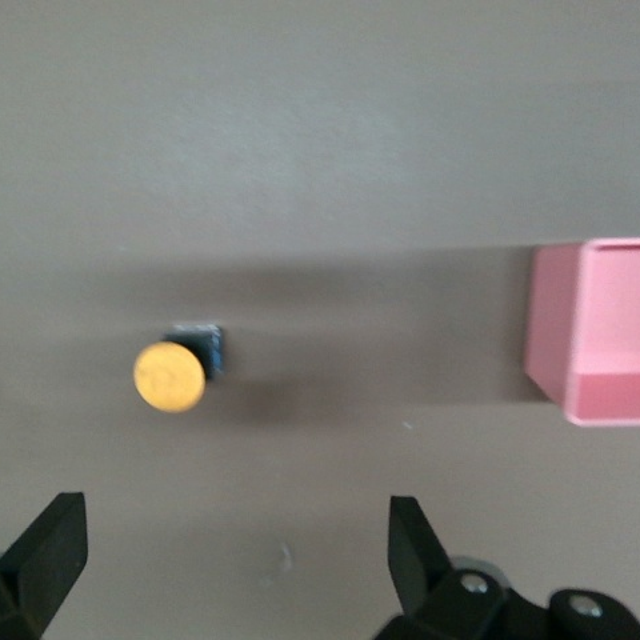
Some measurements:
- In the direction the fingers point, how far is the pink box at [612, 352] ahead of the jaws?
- 200 mm
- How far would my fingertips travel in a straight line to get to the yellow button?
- 138 mm
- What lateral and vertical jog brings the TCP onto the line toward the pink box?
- 251 mm right, 15 mm up
